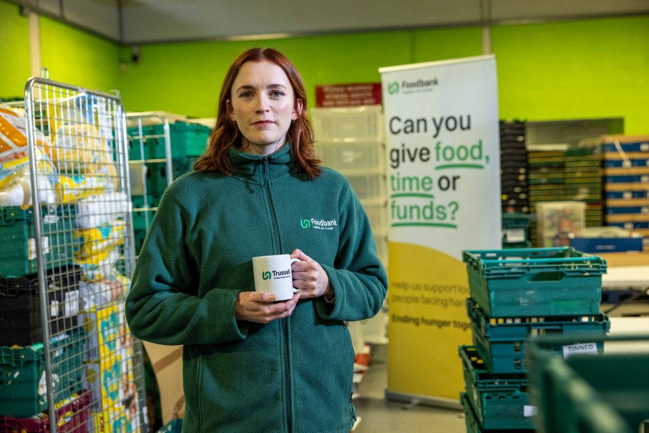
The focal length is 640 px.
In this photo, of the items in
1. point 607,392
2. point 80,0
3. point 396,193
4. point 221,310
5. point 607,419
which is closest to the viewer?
point 607,419

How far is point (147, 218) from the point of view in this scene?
15.0ft

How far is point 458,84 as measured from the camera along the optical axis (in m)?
4.28

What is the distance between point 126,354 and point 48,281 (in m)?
0.65

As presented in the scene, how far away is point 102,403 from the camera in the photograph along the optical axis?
3.04 m

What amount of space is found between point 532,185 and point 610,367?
8128 millimetres

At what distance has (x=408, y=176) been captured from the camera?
14.7 feet

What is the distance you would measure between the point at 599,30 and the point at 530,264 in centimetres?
783

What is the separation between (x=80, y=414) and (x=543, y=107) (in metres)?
8.13

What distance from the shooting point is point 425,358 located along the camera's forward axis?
453 cm

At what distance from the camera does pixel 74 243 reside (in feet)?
9.35

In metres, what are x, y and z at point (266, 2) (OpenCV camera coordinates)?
(-0.88, -3.24, 9.61)

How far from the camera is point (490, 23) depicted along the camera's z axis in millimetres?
9336

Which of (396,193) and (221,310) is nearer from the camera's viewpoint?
(221,310)

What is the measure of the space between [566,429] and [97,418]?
114 inches

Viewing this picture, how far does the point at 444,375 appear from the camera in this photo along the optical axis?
448 centimetres

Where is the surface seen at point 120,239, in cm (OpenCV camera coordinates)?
(-104, 12, 324)

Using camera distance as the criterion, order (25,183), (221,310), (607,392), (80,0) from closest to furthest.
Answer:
(607,392)
(221,310)
(25,183)
(80,0)

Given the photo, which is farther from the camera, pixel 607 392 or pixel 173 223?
pixel 173 223

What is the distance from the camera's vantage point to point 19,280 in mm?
2682

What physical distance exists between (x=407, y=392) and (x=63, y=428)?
259 centimetres

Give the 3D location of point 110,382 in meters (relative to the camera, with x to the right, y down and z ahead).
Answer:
(-1.04, 0.81, 3.11)

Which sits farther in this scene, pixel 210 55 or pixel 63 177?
pixel 210 55
